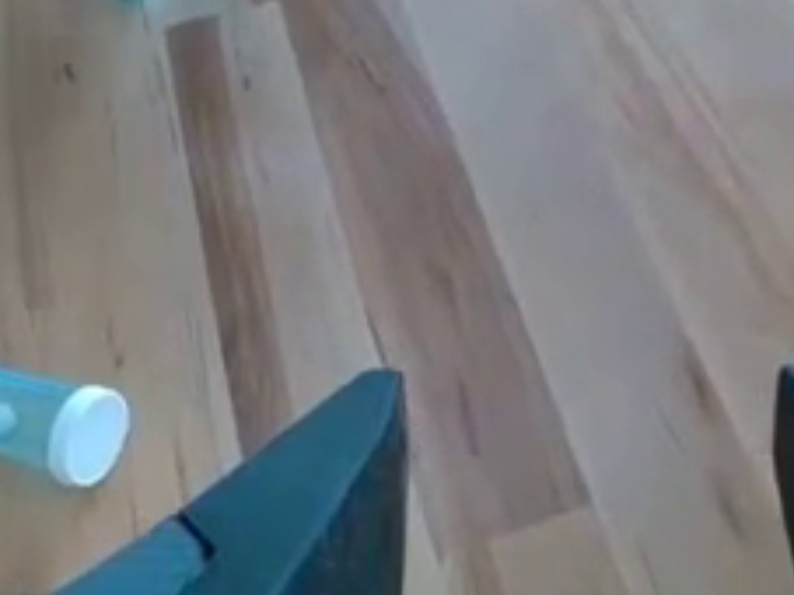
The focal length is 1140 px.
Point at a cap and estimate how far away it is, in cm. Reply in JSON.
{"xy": [96, 411], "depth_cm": 30.5}
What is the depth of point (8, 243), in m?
0.369
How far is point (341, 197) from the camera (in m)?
0.372
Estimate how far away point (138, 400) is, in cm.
33.0
